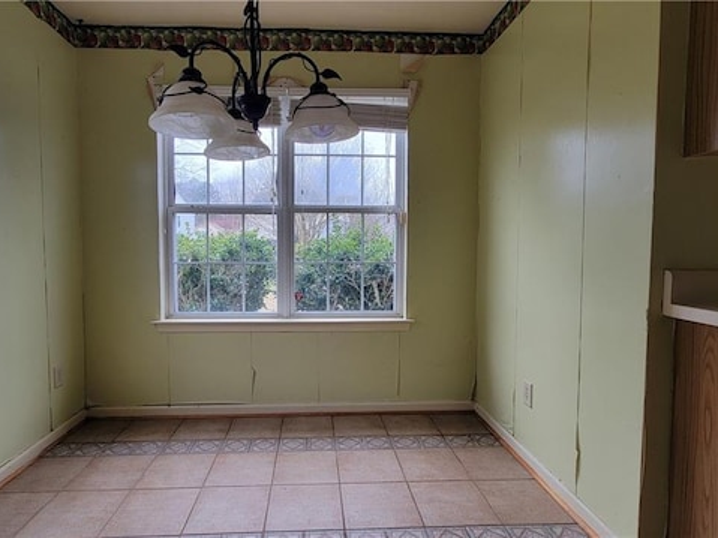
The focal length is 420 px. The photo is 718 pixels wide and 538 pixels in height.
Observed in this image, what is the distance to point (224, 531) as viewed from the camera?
160 centimetres

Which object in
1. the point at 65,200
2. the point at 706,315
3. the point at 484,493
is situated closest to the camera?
the point at 706,315

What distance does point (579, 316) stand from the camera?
5.99ft

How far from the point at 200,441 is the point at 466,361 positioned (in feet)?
5.74

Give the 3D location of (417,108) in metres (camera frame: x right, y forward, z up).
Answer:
(0.36, 2.73, 1.03)

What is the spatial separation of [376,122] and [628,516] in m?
2.28

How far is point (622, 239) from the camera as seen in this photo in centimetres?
158

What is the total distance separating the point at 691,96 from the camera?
1.44m

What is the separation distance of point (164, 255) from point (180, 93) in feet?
5.51

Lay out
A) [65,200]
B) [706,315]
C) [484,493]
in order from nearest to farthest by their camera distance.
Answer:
[706,315] < [484,493] < [65,200]

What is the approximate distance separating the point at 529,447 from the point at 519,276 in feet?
2.85

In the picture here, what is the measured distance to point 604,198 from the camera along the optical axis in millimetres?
1673

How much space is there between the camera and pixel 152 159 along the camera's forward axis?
8.28 feet

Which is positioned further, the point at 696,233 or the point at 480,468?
the point at 480,468

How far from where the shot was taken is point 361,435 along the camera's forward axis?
247 centimetres

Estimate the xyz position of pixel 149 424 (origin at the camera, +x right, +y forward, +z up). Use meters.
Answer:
(-1.31, 2.50, -0.97)

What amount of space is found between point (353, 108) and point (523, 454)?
2.19 m

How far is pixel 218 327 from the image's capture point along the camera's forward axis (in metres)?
2.62

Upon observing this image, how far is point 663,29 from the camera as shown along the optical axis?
56.2 inches

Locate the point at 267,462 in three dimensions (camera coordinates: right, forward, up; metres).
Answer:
(-0.48, 2.12, -1.00)

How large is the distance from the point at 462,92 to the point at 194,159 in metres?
1.79

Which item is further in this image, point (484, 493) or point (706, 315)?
point (484, 493)

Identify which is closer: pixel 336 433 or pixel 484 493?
pixel 484 493
